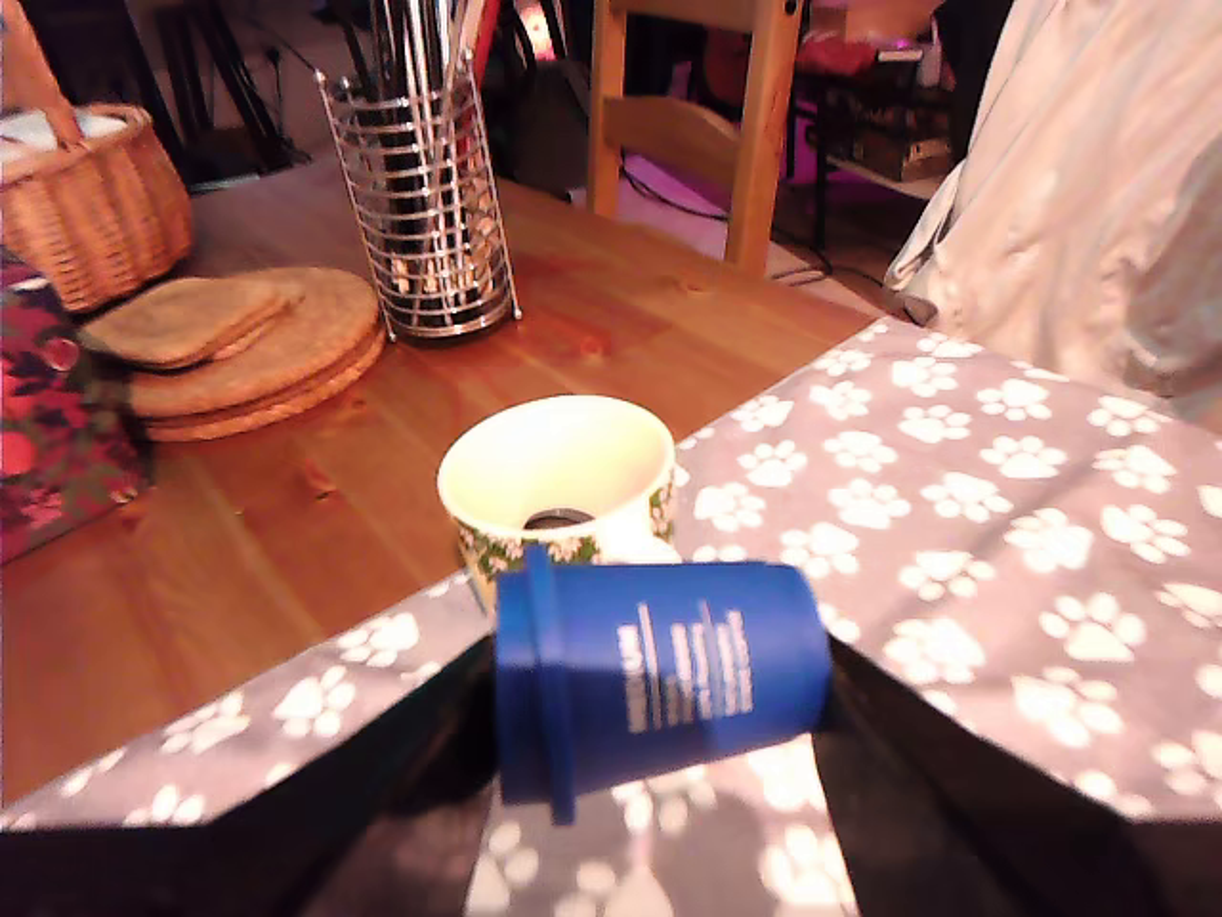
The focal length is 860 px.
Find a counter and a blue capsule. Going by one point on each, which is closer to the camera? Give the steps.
Counter: at (289, 554), depth ≈ 40.2 cm
Blue capsule: at (661, 679), depth ≈ 10.3 cm
Depths: 10.3 < 40.2
Answer: blue capsule
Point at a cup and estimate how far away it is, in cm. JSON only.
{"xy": [552, 478], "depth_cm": 34.5}
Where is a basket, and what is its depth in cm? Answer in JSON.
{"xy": [88, 201], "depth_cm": 61.4}
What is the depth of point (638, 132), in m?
0.940
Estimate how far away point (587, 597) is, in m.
0.107
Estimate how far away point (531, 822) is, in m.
0.273
